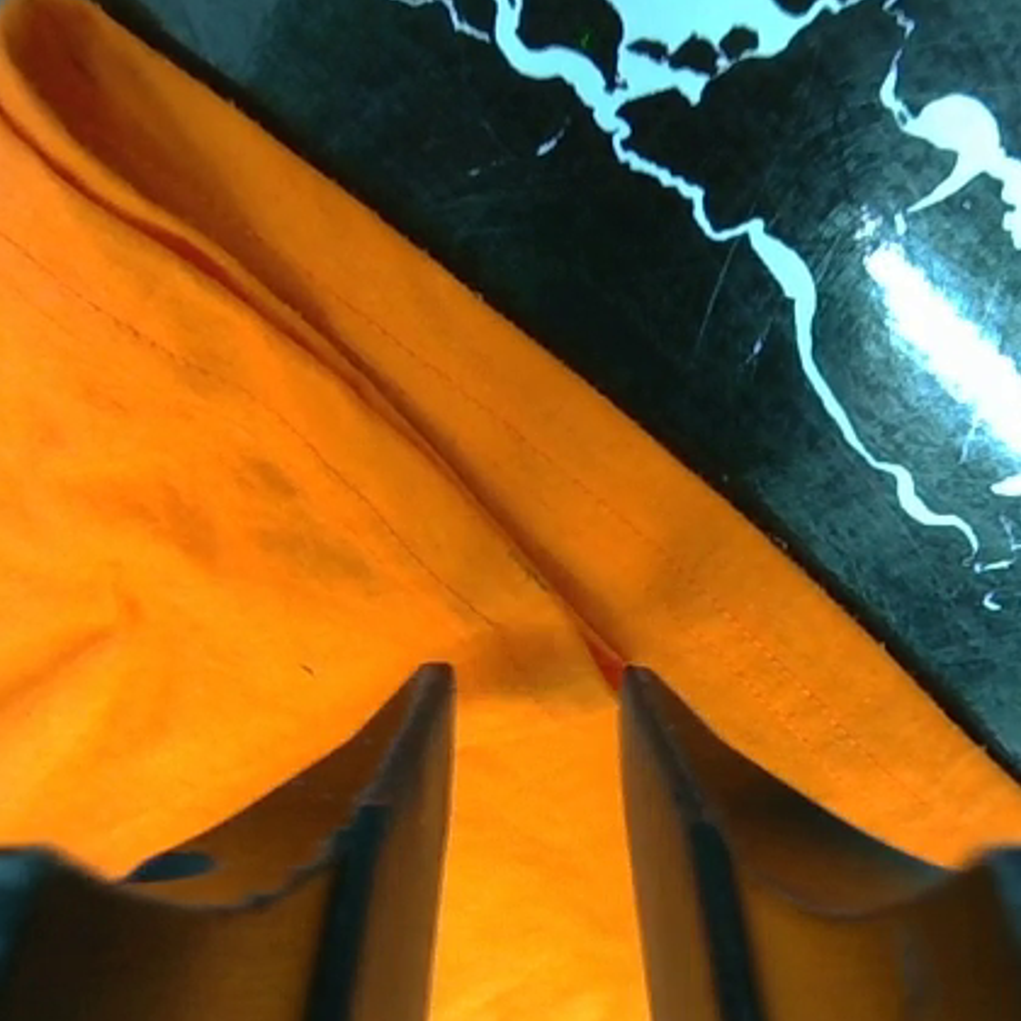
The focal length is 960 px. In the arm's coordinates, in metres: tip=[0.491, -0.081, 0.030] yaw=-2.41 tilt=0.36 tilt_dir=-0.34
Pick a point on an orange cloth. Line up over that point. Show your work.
Orange cloth: at (164, 458)
Spot straight below the gripper: (544, 652)
Offset right in the picture ≈ -0.057 m
Offset up in the picture ≈ 0.034 m
Picture right, in the arm's axes = (cos(yaw), sin(yaw)) = (cos(-2.41), sin(-2.41)) = (-0.744, -0.668)
Picture up, in the arm's axes = (-sin(yaw), cos(yaw)) = (0.668, -0.744)
Move = offset right * picture right + offset up * picture up = -0.057 * (-0.744, -0.668) + 0.034 * (0.668, -0.744) = (0.065, 0.013) m
Goal = tip + move = (0.491, -0.081) + (0.065, 0.013) = (0.556, -0.068) m
Length of the move = sqrt(0.065^2 + 0.013^2) = 0.066 m
Lined up before the move (within 0.02 m)? 0.066 >= 0.02, so no
